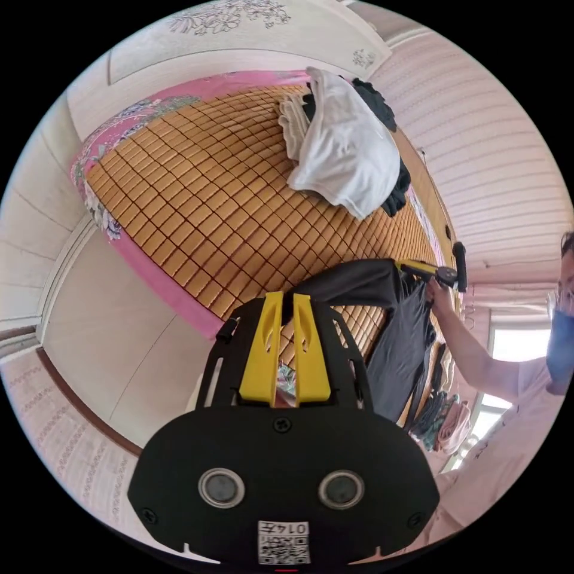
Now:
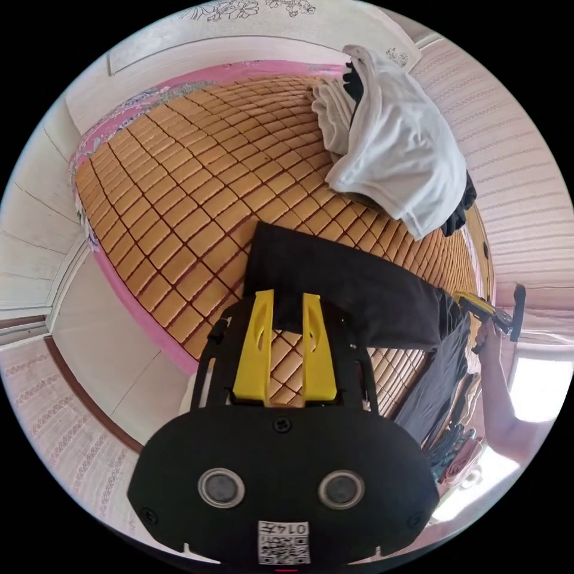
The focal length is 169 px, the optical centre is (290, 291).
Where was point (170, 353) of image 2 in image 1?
[183, 305]
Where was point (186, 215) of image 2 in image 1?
[195, 209]
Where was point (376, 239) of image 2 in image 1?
[327, 222]
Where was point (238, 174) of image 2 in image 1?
[228, 180]
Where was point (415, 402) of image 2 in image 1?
[384, 357]
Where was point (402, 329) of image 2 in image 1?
[356, 287]
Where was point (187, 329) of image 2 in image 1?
[197, 284]
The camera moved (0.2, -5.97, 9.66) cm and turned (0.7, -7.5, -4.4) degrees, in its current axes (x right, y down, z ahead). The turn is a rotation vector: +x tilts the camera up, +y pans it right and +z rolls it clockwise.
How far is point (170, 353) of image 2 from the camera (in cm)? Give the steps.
Same point in image 1: (183, 305)
Lens distortion: too large to triangulate
Depth by eye: about 16.3 cm
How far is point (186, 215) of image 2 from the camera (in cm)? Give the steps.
Same point in image 1: (195, 209)
Lens distortion: too large to triangulate
Depth by eye: about 16.5 cm
